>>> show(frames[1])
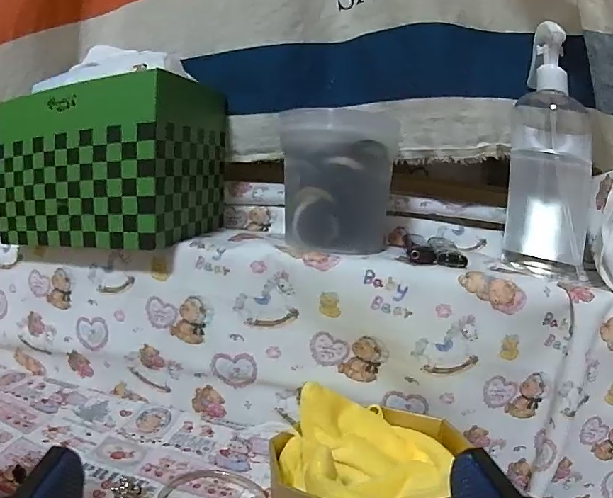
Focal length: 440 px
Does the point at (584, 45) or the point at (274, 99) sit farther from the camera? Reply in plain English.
Seen from the camera, of the point at (584, 45) and the point at (274, 99) the further one is the point at (274, 99).
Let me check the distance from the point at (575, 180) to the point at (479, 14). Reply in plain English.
The point at (575, 180) and the point at (479, 14) sit about 16.3 cm from each other.
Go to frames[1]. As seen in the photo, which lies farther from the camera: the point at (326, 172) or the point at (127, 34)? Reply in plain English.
Depth comparison of the point at (326, 172) and the point at (127, 34): the farther is the point at (127, 34).
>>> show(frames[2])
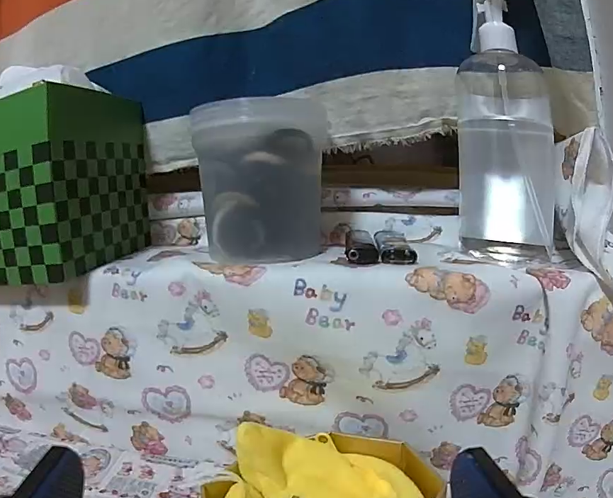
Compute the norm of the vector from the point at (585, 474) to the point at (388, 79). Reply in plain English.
The Euclidean distance from the point at (585, 474) to the point at (388, 79) measures 32.5 cm.
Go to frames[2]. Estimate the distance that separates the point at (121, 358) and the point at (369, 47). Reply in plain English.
The direct distance between the point at (121, 358) and the point at (369, 47) works out to 28.3 cm.
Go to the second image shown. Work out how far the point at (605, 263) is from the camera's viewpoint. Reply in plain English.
The estimated depth of the point at (605, 263) from the camera is 23.6 cm.
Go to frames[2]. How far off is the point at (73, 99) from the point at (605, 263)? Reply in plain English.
The vector from the point at (605, 263) to the point at (73, 99) has a length of 36.5 cm.
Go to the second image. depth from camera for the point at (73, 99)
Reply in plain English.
The point at (73, 99) sits 25.2 cm from the camera.
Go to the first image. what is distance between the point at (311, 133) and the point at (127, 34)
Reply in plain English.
The point at (311, 133) and the point at (127, 34) sit about 25.2 cm from each other.
